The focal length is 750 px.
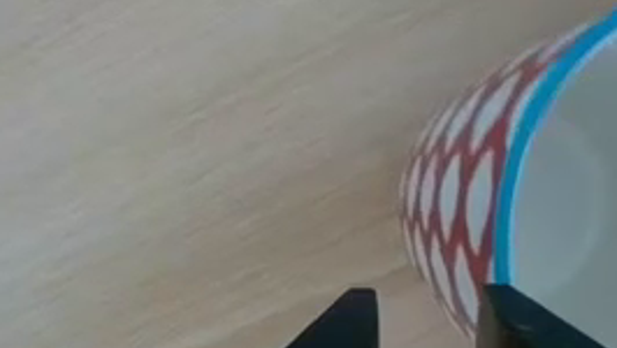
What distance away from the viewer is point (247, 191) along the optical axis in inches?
8.50

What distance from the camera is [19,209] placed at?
20.9 cm

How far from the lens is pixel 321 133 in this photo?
0.716 feet

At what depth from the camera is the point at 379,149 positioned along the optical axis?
221 mm

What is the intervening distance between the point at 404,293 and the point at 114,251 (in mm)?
84

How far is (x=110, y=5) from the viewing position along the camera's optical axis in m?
0.211

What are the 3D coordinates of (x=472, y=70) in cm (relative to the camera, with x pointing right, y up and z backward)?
(4.9, 3.1, -22.4)

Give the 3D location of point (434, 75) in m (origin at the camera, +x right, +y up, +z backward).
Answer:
(0.038, 0.029, -0.222)

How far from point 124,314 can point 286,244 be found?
0.049 m

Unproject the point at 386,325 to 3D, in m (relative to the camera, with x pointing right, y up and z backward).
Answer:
(0.023, -0.045, -0.222)

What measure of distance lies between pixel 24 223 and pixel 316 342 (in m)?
0.149

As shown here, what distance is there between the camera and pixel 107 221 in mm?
212

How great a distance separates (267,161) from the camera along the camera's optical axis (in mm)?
216

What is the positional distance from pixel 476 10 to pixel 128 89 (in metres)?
0.104

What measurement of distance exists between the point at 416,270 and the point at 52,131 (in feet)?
0.362

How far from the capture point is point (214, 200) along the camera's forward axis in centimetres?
21.5

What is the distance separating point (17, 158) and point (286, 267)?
0.260ft

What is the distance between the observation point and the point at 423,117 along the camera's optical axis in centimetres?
22.2
